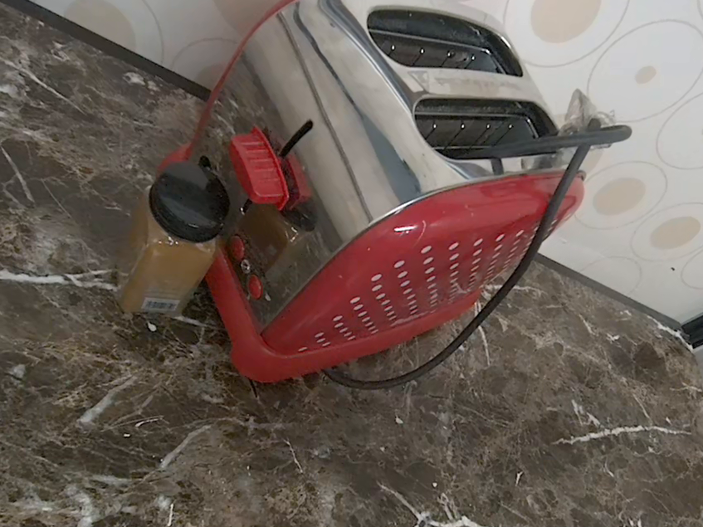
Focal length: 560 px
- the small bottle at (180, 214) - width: 4.9 cm
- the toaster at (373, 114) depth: 30.2 cm
